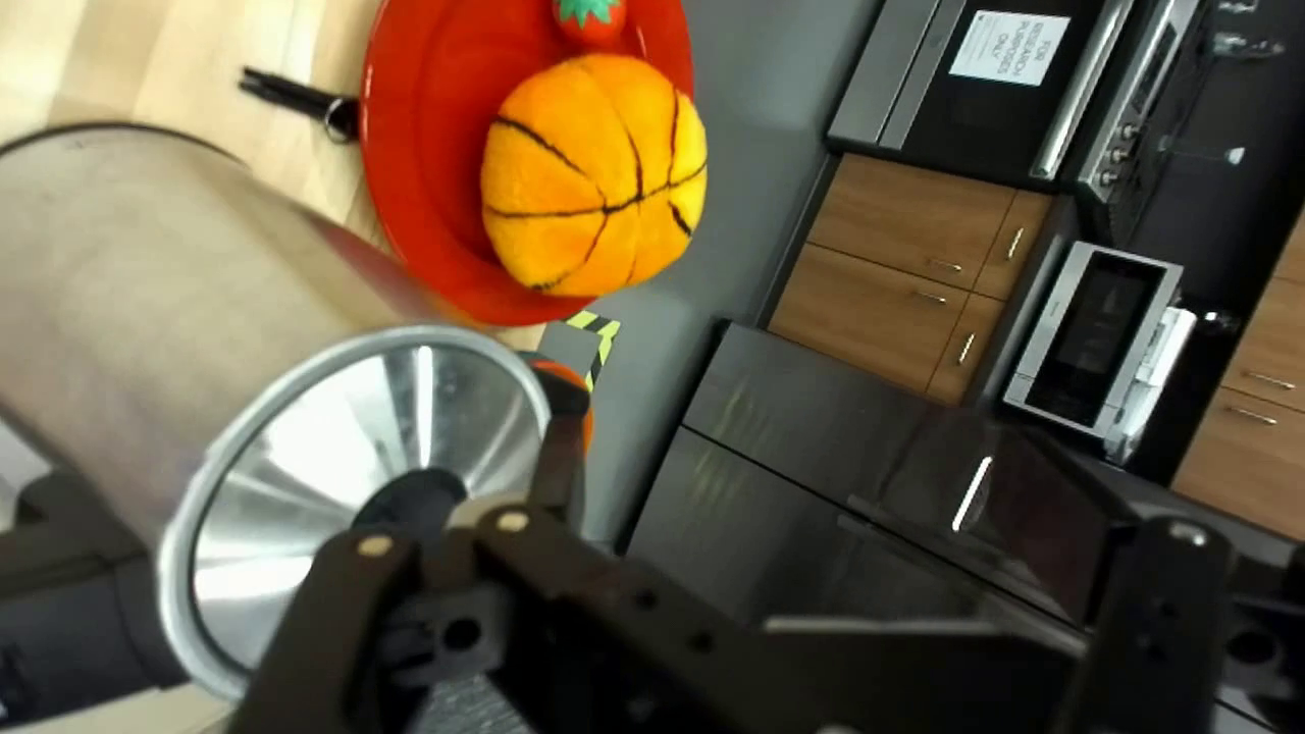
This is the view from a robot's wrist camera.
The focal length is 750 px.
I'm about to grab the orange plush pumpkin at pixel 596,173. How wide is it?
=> 0.133m
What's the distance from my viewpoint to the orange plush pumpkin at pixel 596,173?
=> 0.398m
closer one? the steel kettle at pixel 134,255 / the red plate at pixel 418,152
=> The steel kettle
